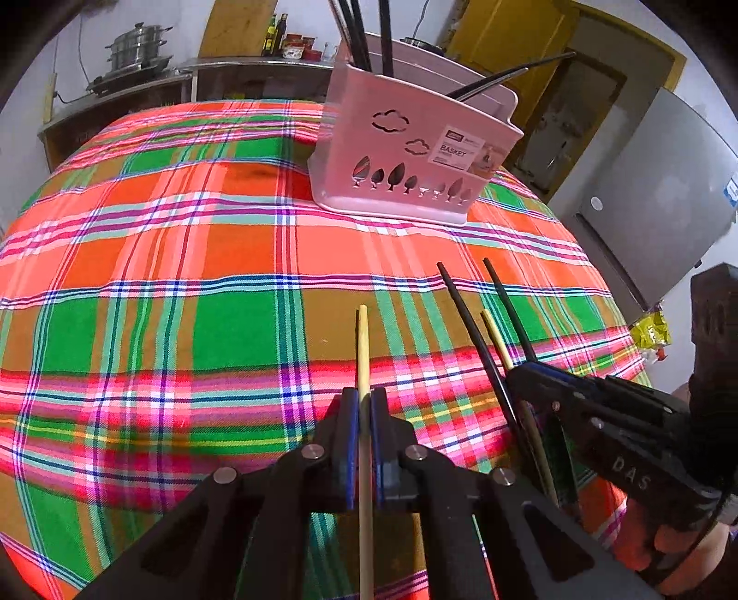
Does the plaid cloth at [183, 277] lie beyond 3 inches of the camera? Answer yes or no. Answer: yes
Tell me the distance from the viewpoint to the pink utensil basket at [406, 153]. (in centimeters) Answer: 17.3 centimeters
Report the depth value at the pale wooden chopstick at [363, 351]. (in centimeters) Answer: 13.9 centimeters
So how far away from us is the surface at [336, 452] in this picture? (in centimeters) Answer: 8.0 centimeters
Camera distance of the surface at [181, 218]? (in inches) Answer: 6.0 inches
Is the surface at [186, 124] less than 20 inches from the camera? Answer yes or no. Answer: yes
